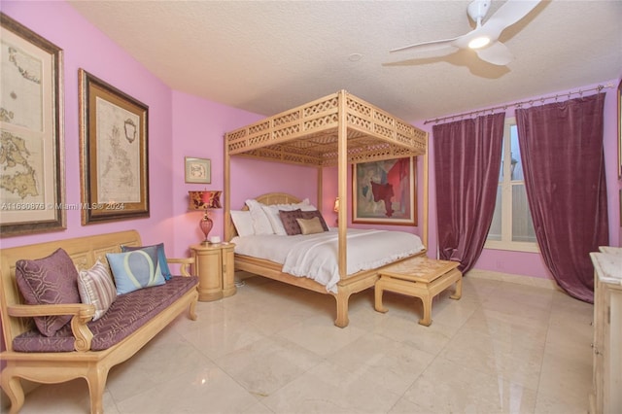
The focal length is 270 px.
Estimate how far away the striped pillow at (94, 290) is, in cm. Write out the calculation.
Edge pixels: (83, 269), (99, 318)
Physical size ≈ 34.0 cm
Size in the image = √((99 − 83)² + (318 − 269)²) = 52 px
Depth = focal length × physical size / size in the image = 270 × 34.0 / 52 = 176.5 cm
